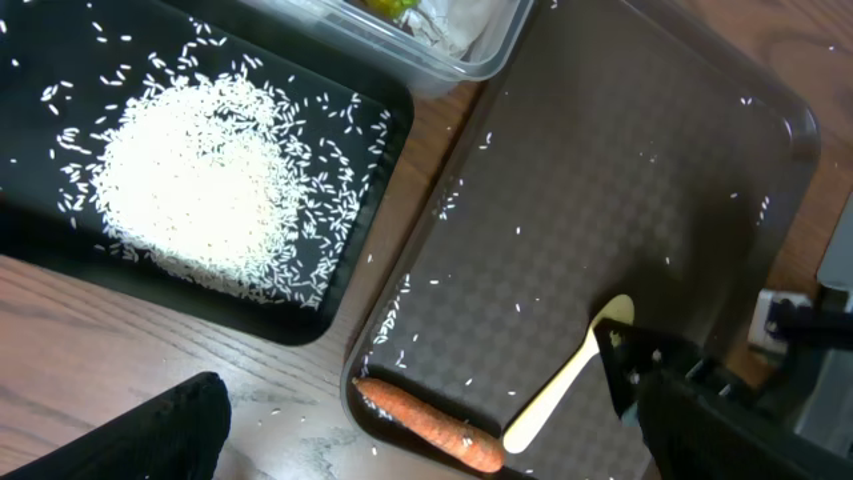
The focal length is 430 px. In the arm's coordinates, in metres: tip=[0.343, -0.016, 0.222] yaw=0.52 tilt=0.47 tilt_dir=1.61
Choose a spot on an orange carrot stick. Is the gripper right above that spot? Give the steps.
Orange carrot stick: pixel (463, 440)
Where the gripper would land: (356, 272)
Error right in the picture ≈ 0.078 m
Error up in the picture ≈ -0.125 m
Picture right, in the arm's axes = (cos(yaw), sin(yaw)) = (cos(0.52), sin(0.52)) = (0.868, 0.497)
Picture up, in the arm's axes = (-sin(yaw), cos(yaw)) = (-0.497, 0.868)
Move = error right * picture right + error up * picture up = 0.078 * (0.868, 0.497) + (-0.125) * (-0.497, 0.868) = (0.130, -0.070) m
New position = tip + move = (0.343, -0.016) + (0.130, -0.070) = (0.473, -0.086) m
Length of the move = sqrt(0.130^2 + (-0.070)^2) = 0.148 m
Lined up (within 0.02 m)? 0.148 >= 0.02, so no
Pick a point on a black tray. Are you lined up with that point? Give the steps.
Black tray: pixel (48, 42)
Where the gripper would land: (356, 272)
Error right in the picture ≈ -0.193 m
Error up in the picture ≈ 0.150 m
Picture right, in the arm's axes = (cos(yaw), sin(yaw)) = (cos(0.52), sin(0.52)) = (0.868, 0.497)
Picture up, in the arm's axes = (-sin(yaw), cos(yaw)) = (-0.497, 0.868)
Move = error right * picture right + error up * picture up = -0.193 * (0.868, 0.497) + 0.150 * (-0.497, 0.868) = (-0.242, 0.034) m
New position = tip + move = (0.343, -0.016) + (-0.242, 0.034) = (0.101, 0.018) m
Length of the move = sqrt((-0.242)^2 + 0.034^2) = 0.244 m
Lined up (within 0.02 m)? 0.244 >= 0.02, so no
